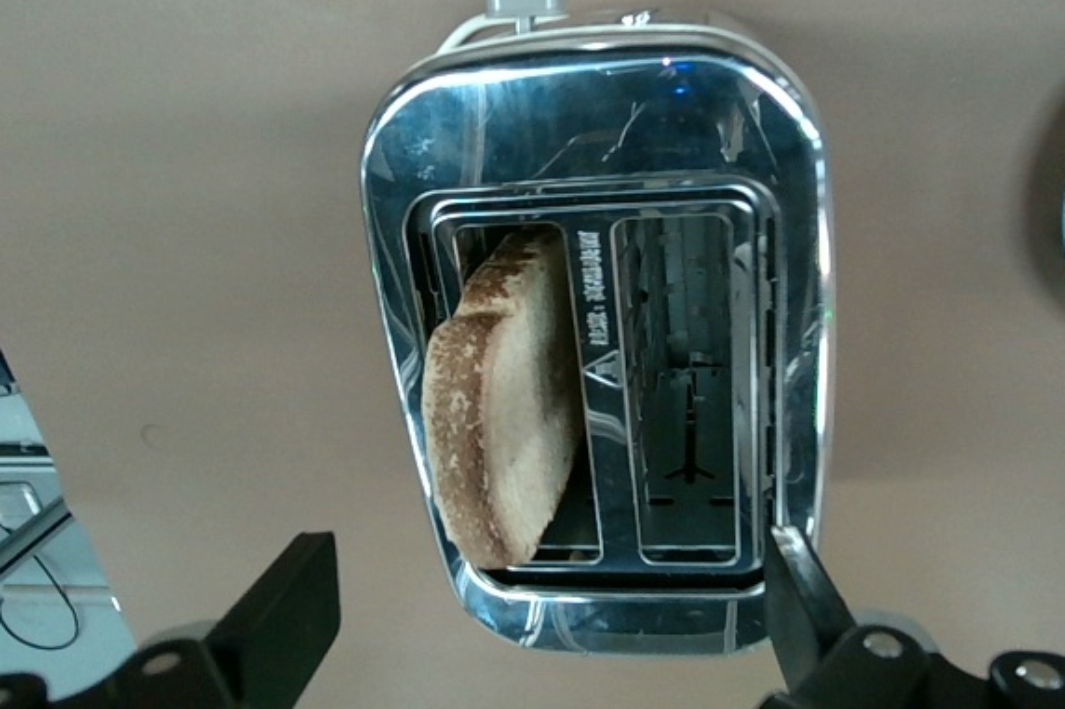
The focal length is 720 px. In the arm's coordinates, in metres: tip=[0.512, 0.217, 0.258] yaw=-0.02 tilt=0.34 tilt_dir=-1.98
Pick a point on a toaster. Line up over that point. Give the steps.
Toaster: at (647, 133)
Spot straight below the gripper: (604, 354)
Offset right in the image ≈ 0.014 m
Offset up in the image ≈ 0.076 m
Image right, in the arm's axes = (cos(yaw), sin(yaw)) = (cos(-0.02), sin(-0.02)) = (1.000, -0.020)
Image up, in the arm's axes = (-sin(yaw), cos(yaw)) = (0.020, 1.000)
Move = offset right × image right + offset up × image up = 0.014 × (1.000, -0.020) + 0.076 × (0.020, 1.000) = (0.016, 0.076) m
Goal = tip + move = (0.512, 0.217) + (0.016, 0.076) = (0.528, 0.293) m
Distance to move = √(0.016² + 0.076²) = 0.078 m
Lined up before moving (within 0.02 m)? 0.078 ≥ 0.02, so no
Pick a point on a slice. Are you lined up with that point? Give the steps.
Slice: at (503, 406)
Spot straight below the gripper: (604, 354)
Offset right in the image ≈ -0.028 m
Offset up in the image ≈ -0.005 m
Image right, in the arm's axes = (cos(yaw), sin(yaw)) = (cos(-0.02), sin(-0.02)) = (1.000, -0.020)
Image up, in the arm's axes = (-sin(yaw), cos(yaw)) = (0.020, 1.000)
Move = offset right × image right + offset up × image up = -0.028 × (1.000, -0.020) + (-0.005) × (0.020, 1.000) = (-0.028, -0.004) m
Goal = tip + move = (0.512, 0.217) + (-0.028, -0.004) = (0.484, 0.213) m
Distance to move = √((-0.028)² + (-0.004)²) = 0.028 m
Lined up (within 0.02 m)? 0.028 ≥ 0.02, so no
